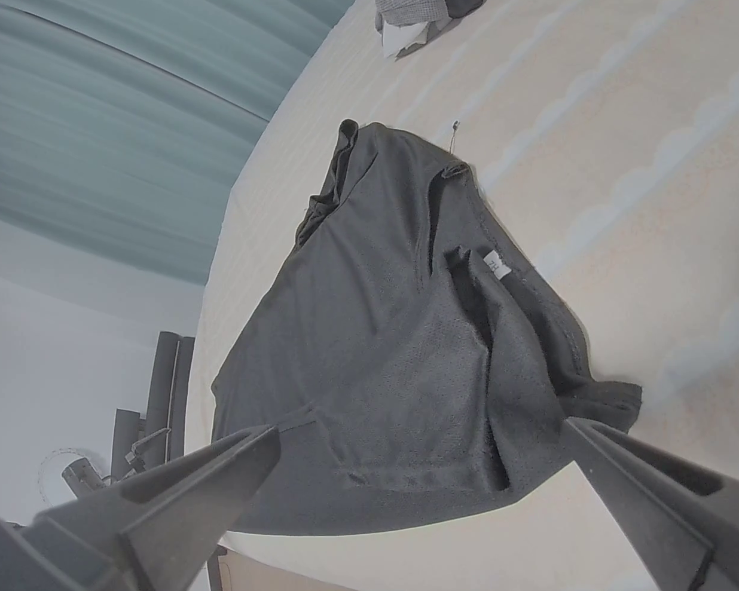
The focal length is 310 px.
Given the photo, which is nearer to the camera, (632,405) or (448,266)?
(632,405)

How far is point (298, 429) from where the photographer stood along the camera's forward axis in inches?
11.69

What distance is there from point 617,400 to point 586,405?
12 millimetres

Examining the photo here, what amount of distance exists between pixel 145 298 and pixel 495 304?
2.80m

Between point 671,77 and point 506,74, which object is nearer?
point 671,77

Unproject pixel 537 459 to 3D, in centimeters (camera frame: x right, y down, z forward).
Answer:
(6.8, 7.1, 11.0)

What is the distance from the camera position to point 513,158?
0.17 meters

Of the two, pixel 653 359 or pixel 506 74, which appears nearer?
pixel 653 359

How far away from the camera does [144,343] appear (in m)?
2.17

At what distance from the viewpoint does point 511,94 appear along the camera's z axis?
0.18 metres

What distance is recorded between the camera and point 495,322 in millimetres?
145

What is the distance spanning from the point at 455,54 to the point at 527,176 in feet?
0.64

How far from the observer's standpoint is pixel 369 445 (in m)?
0.20

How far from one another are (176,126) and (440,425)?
1.95m

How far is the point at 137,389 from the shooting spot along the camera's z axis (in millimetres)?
2021

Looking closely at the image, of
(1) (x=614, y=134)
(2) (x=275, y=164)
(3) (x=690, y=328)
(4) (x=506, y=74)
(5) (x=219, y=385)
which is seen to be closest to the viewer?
(3) (x=690, y=328)

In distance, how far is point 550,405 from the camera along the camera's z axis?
0.11 metres

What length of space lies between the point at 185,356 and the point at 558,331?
8.500 feet

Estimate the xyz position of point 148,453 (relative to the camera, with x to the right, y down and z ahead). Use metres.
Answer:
(-1.484, 1.050, 1.735)

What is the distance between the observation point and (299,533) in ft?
0.82

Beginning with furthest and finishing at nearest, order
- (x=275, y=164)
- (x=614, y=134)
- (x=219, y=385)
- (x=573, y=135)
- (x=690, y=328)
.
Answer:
(x=275, y=164), (x=219, y=385), (x=573, y=135), (x=614, y=134), (x=690, y=328)

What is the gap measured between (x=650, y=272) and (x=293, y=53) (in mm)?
1666

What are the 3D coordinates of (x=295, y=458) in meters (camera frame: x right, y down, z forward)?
(-0.075, 0.160, 0.288)
